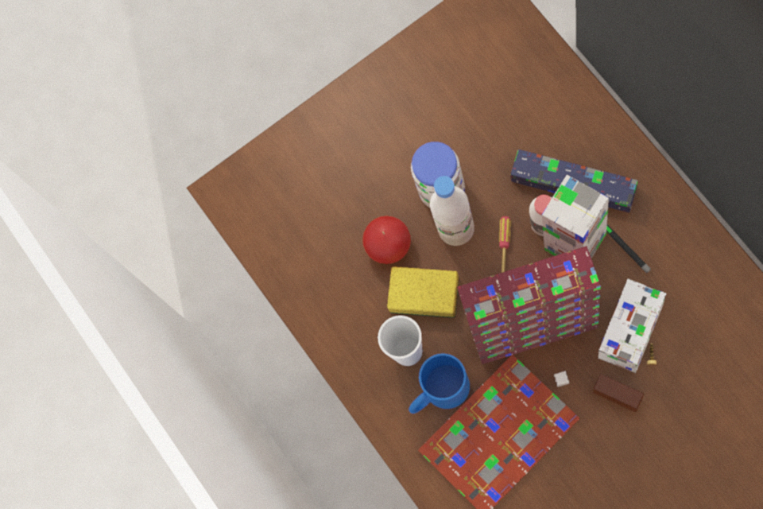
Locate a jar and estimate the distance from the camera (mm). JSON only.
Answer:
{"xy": [435, 167], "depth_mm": 2312}

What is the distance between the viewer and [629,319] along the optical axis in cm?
227.6

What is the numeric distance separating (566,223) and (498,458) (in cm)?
39.5

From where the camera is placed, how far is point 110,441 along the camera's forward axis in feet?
10.120

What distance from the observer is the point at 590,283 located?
2080 millimetres

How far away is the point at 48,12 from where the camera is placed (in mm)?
3370

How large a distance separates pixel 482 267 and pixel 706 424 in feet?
1.425

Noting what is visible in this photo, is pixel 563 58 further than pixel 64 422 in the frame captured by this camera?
No

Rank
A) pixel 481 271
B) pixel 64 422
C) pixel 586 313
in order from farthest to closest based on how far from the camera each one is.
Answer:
pixel 64 422, pixel 481 271, pixel 586 313

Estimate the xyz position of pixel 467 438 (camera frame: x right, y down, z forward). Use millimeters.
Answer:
(136, 291, 2322)

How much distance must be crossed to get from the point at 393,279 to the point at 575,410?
0.359 metres

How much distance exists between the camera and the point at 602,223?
2290 mm

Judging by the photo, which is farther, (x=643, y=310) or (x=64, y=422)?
(x=64, y=422)

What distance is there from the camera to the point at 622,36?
9.299 ft

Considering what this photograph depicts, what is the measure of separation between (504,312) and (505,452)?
1.053ft

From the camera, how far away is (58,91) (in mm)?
3313

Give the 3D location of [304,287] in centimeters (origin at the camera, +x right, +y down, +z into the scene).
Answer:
(-12.8, 5.5, 243.3)

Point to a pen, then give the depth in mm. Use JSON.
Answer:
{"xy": [628, 249], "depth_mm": 2368}

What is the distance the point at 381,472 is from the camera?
2.994m
